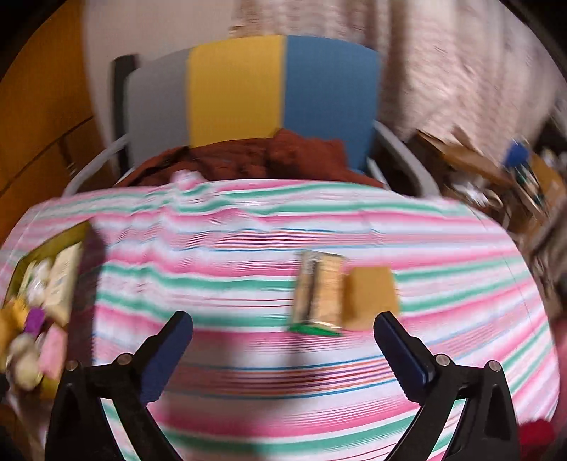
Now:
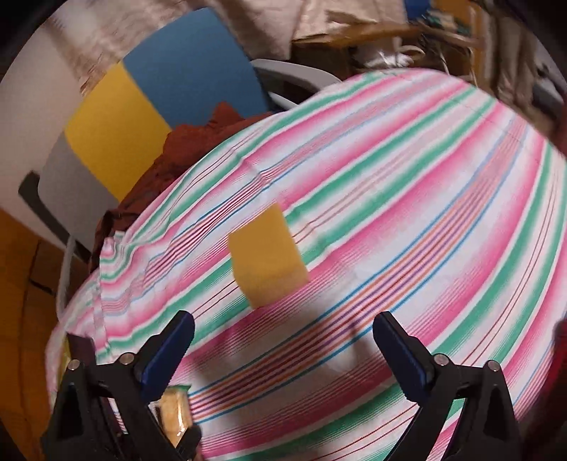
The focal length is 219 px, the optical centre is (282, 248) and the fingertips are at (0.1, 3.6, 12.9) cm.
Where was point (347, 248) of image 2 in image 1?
[413, 320]
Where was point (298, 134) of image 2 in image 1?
[406, 221]
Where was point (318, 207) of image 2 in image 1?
[404, 283]
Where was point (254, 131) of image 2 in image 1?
[376, 194]
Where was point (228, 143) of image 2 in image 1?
[353, 188]
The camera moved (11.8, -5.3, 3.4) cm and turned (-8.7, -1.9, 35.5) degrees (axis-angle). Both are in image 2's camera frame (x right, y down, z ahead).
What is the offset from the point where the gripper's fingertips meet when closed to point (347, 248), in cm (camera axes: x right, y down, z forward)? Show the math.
Match in image 1: (413, 320)
Lens distortion: too large to triangulate
Depth ≈ 18.0 cm
Right of the camera ≈ 5.5 cm
Down from the camera ≈ 0.0 cm
From the fingertips = (right, down, depth) − fingertips = (5.5, 0.0, 18.0) − (0.1, 3.6, 12.9) = (5.4, -3.6, 5.1) cm
Between the fingers? no
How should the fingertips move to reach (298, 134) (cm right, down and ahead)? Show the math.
Match in image 1: (406, 221)
Lens distortion: too large to triangulate
Depth ≈ 26.2 cm
Right of the camera ≈ 2.0 cm
Down from the camera ≈ -15.1 cm
From the fingertips = (right, down, depth) − fingertips = (2.0, -15.1, 26.2) − (0.1, 3.6, 12.9) = (1.9, -18.7, 13.3) cm
Between the fingers? no
